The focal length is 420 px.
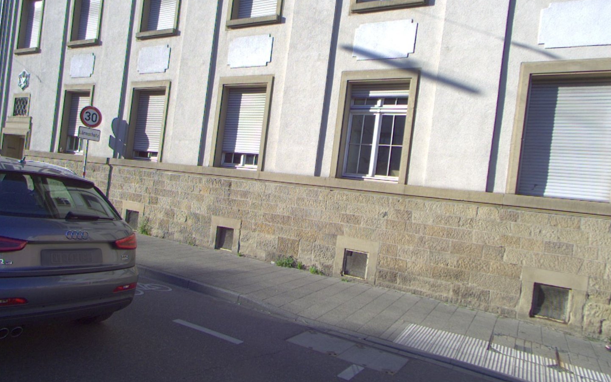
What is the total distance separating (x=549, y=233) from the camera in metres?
6.71

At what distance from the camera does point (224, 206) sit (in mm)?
9639

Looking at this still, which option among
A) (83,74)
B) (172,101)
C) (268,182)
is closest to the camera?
(268,182)

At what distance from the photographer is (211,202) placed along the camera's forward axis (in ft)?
32.3

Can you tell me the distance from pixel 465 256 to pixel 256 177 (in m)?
4.54

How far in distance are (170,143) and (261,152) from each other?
2853 millimetres

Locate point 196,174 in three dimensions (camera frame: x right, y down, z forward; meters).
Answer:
(-2.68, -0.39, 10.10)

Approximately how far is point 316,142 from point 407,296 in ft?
11.3

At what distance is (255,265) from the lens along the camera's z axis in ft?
27.8

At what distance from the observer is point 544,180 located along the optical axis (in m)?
7.08

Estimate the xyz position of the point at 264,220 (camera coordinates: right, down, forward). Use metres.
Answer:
(-0.93, 0.62, 9.14)

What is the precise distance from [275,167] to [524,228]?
4.89 metres

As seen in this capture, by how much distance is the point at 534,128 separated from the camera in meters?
7.19

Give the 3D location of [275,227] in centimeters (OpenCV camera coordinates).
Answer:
(-65, 75, 897)

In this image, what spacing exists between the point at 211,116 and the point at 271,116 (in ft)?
5.68

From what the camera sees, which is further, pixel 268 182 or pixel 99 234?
pixel 268 182

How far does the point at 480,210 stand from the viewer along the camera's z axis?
7164 mm

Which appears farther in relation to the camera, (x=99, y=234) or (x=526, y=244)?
(x=526, y=244)

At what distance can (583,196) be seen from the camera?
682cm

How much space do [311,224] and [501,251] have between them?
3.49m

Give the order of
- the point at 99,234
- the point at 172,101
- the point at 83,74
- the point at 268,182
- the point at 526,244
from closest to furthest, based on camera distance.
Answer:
1. the point at 99,234
2. the point at 526,244
3. the point at 268,182
4. the point at 172,101
5. the point at 83,74

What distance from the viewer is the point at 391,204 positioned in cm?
787
